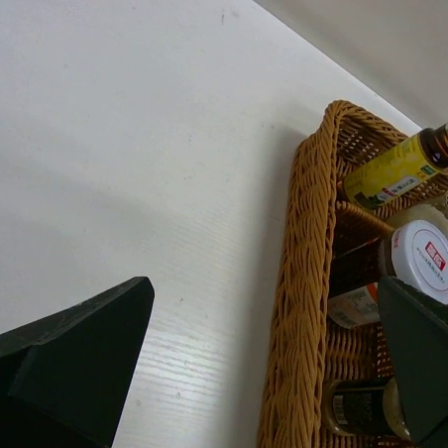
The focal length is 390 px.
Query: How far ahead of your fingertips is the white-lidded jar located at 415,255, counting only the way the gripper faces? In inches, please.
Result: 2.9 in
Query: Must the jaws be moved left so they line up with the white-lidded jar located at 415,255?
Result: no
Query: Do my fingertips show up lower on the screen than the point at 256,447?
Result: no
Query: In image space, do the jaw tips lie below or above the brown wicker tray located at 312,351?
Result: above
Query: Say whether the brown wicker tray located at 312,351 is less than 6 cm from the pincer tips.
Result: no
